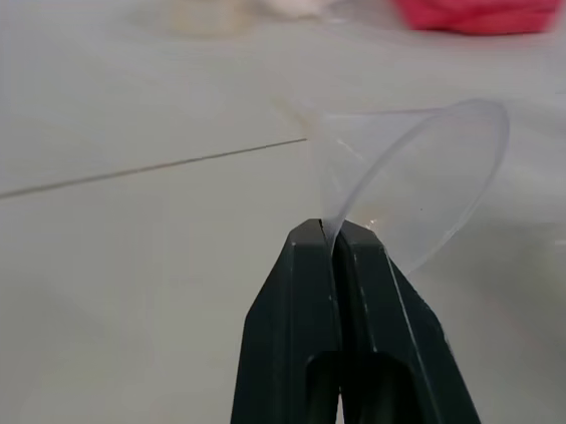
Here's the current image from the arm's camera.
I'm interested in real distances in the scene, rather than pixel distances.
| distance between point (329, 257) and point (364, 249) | 0.007 m |
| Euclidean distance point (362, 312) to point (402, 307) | 0.007 m |
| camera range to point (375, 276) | 0.067 m |
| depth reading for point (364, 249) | 0.073 m |
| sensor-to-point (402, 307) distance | 0.063 m |
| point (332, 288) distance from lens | 0.065 m |
